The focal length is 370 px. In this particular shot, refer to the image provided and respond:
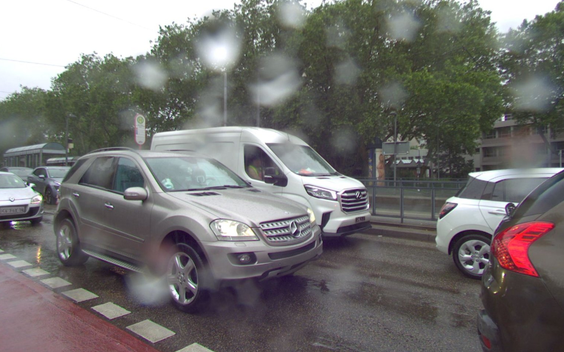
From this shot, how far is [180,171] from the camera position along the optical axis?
5.88m

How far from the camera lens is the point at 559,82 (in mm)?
40357

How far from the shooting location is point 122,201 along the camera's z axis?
14.4 ft

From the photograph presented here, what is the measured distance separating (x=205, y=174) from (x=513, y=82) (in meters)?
46.9

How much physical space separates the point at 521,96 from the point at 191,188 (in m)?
47.3

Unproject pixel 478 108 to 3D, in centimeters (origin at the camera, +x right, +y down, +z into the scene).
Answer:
(1521, -511, 2922)

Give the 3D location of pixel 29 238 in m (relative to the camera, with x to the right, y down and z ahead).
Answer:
(-5.62, 1.35, 7.97)

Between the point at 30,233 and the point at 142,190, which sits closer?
the point at 142,190

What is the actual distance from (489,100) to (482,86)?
295 cm

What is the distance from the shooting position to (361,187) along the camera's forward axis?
713 cm

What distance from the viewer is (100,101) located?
5006 centimetres

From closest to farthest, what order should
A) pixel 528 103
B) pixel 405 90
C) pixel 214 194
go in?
1. pixel 214 194
2. pixel 405 90
3. pixel 528 103

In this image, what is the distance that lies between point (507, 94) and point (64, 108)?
218 ft

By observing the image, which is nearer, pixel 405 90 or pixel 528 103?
pixel 405 90

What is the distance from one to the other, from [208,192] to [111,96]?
54.0 metres

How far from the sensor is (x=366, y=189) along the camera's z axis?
7.28 meters

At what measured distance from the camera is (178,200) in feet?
13.0

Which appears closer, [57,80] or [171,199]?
[171,199]

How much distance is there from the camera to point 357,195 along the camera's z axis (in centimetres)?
696

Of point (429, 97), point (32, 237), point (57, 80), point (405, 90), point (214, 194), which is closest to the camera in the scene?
point (214, 194)

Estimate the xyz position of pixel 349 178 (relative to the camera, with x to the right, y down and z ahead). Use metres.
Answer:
(1.37, 0.04, 7.63)

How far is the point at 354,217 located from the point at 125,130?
56.3 meters

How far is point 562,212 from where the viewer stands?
7.06 ft
